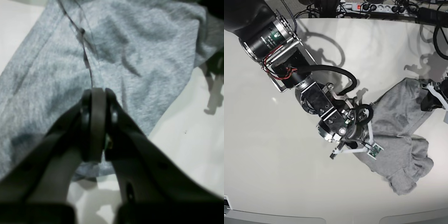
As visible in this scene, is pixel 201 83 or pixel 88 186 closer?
pixel 88 186

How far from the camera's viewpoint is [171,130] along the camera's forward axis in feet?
0.65

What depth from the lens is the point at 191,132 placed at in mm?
206

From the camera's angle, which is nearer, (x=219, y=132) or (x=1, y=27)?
(x=1, y=27)

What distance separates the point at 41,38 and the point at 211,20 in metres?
0.19

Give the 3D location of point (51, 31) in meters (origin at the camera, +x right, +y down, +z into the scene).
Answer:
(-0.059, -0.078, 0.159)

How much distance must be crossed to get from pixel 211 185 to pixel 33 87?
0.23m

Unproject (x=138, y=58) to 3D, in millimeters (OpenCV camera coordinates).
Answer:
(27, -57, 184)

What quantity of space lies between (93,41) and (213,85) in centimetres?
15.8

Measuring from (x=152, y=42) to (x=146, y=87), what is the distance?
5.0 cm

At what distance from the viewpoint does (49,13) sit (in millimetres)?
160

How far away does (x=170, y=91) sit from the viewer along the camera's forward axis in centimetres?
18.6

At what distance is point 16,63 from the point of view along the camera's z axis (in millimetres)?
144

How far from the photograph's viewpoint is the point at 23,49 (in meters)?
0.15

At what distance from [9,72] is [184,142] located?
0.20 m

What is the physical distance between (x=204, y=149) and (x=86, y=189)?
0.475ft

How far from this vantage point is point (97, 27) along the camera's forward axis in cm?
17.1

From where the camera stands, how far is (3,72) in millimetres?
140

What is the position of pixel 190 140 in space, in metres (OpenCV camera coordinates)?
(0.090, 0.033, 0.204)

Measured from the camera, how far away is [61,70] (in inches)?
6.20
